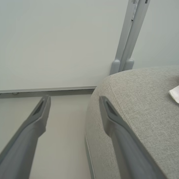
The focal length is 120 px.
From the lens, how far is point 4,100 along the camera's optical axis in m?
0.62

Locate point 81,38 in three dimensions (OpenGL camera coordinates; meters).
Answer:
(-0.032, 0.207, -0.498)

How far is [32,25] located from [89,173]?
576mm

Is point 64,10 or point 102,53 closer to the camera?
point 64,10

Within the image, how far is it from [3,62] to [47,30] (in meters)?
0.25

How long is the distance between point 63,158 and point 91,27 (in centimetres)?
51.6

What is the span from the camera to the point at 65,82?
0.62 m

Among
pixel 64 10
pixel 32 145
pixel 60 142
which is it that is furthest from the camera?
pixel 60 142

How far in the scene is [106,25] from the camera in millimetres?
484

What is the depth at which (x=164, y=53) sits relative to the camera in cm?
62.3

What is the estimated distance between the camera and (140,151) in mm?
65

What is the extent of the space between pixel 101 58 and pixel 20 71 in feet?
1.25

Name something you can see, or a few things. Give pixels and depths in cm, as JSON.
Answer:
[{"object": "seat", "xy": [135, 112], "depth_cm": 23.6}]

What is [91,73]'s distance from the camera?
2.031 ft

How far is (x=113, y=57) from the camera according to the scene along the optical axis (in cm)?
58.3

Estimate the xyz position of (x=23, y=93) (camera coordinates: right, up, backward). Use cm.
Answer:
(-39.5, -2.5, -68.4)

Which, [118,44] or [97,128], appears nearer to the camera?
[97,128]

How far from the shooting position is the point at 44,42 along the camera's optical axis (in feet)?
1.55
